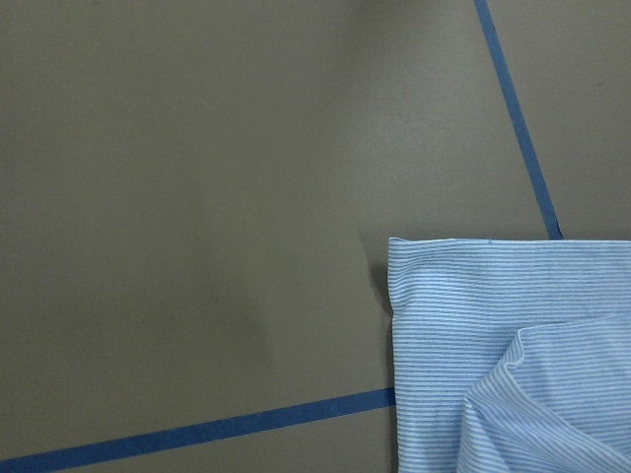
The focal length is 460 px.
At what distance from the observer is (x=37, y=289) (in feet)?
0.830

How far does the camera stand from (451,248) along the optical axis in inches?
10.95

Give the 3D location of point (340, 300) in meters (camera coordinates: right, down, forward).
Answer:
(0.014, 0.036, 0.269)

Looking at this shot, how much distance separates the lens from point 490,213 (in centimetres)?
29.5

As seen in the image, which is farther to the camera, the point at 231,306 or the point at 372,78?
the point at 372,78

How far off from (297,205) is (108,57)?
15.6 centimetres

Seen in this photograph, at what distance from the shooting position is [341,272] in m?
0.274

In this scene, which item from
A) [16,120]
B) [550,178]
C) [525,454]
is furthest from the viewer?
[550,178]

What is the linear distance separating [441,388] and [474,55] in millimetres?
230

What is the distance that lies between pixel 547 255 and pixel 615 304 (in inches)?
1.95

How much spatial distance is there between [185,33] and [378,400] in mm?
262

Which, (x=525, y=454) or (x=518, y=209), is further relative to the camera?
(x=518, y=209)

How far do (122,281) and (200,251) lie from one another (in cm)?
4.6

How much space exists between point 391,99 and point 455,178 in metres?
0.069

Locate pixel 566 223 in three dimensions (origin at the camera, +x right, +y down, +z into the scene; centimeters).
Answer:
(16.3, -1.0, 29.9)

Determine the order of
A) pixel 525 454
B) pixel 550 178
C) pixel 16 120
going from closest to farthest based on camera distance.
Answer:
pixel 525 454
pixel 16 120
pixel 550 178

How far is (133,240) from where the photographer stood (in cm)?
26.6

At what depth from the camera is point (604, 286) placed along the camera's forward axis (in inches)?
11.14

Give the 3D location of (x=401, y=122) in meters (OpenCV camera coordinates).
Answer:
(0.057, -0.078, 0.306)

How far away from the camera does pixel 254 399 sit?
250mm

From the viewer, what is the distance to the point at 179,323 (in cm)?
25.6

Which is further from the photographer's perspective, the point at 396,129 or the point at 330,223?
the point at 396,129

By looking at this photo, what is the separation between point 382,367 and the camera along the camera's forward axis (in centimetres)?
26.2
